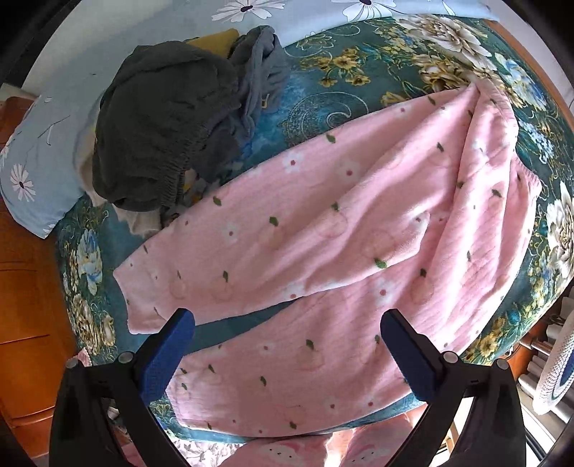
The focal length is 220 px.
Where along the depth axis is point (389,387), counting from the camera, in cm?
roughly 27.2 cm

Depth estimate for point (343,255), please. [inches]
roughly 10.4 in

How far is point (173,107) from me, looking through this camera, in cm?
roughly 23.5 cm

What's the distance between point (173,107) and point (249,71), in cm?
roughly 11.6 cm

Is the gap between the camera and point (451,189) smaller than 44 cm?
yes

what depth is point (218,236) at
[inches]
roughly 12.6 in

